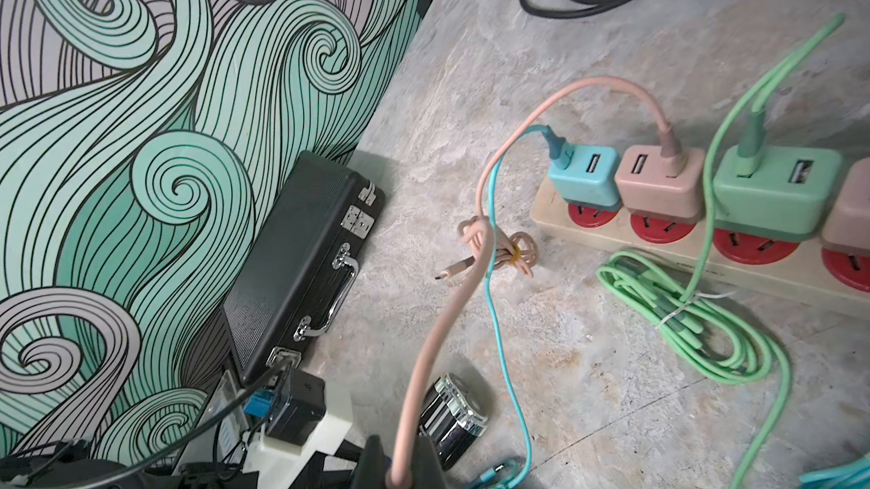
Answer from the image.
depth check: moving the power strip seen at (798, 279) to the black case seen at (298, 272), does it go closer to the camera or farther from it?
Answer:
Farther
Compared with the black case seen at (298, 272), is the power strip seen at (798, 279) further right or left in the photo?
Answer:
Right
Express, in the camera's frame, the shift needed to bring the plug seen at (771, 202) to the location of the black case seen at (298, 272): left/right, up/down, forward/back. Round it.
Answer:
Left: 12 in / down: 2 in / forward: 11 in
